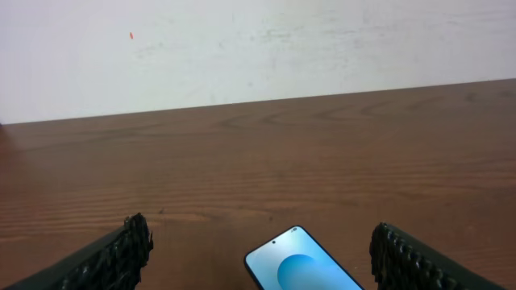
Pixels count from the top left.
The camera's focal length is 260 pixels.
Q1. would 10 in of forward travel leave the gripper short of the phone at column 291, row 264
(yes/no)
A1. no

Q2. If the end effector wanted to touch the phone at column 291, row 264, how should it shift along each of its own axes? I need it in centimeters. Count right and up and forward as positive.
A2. (+3.1, -14.2, +10.5)

